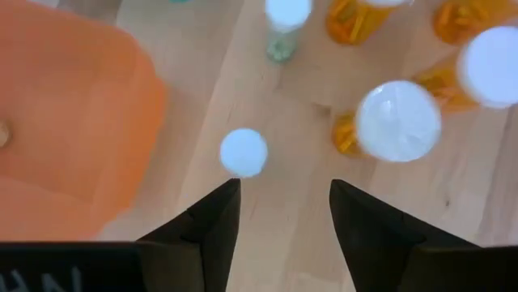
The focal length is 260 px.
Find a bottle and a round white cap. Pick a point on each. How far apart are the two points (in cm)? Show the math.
Bottle: pixel (470, 81), depth ≈ 14.9 cm
Round white cap: pixel (244, 149), depth ≈ 14.6 cm
Gap in the image plane ≈ 13.6 cm
Depth gap = 14.9 - 14.6 = 0.3 cm
Straight-line distance = √(gap in the image plane² + depth gap²) = √(13.6² + 0.3²) = 13.6 cm
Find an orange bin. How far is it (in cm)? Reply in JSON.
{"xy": [83, 90], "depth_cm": 20.7}
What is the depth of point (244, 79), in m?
0.211
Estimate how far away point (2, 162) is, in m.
0.202
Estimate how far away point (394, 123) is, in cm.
14.4
